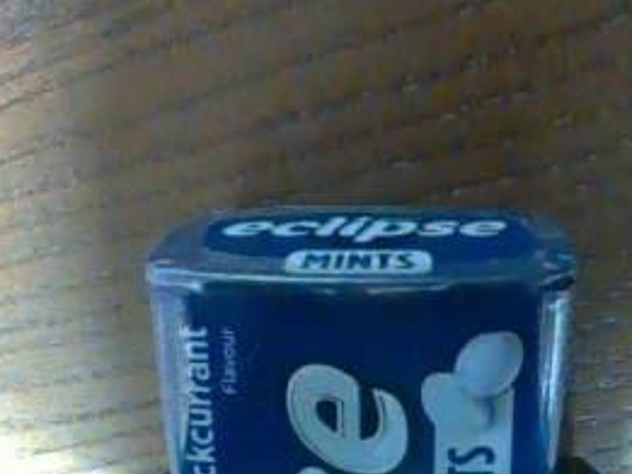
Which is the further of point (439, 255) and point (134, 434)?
point (134, 434)

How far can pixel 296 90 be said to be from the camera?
0.287 ft

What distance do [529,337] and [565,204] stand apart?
0.077ft

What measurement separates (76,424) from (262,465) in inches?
1.66

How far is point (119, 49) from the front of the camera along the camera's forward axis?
0.090 metres

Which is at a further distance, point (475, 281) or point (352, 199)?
point (352, 199)

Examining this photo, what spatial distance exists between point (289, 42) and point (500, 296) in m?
0.038

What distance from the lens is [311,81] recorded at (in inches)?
3.42

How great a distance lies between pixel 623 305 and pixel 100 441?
6.8 centimetres

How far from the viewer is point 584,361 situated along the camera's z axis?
3.52 inches

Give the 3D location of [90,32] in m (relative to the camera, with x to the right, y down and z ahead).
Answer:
(-0.025, -0.023, 0.090)

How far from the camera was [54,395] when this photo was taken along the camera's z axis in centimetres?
10.5

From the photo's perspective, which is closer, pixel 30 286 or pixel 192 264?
pixel 192 264

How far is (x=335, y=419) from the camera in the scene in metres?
0.070

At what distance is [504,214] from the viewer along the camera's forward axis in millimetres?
82

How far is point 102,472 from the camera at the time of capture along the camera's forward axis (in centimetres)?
10.7

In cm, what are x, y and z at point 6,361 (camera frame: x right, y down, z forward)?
(-4.0, 1.6, 10.5)

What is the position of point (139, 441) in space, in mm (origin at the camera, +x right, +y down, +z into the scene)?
(-23, 27, 104)

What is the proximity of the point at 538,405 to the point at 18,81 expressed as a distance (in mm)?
68

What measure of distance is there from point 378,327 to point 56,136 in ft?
0.160

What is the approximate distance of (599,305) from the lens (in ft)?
0.286
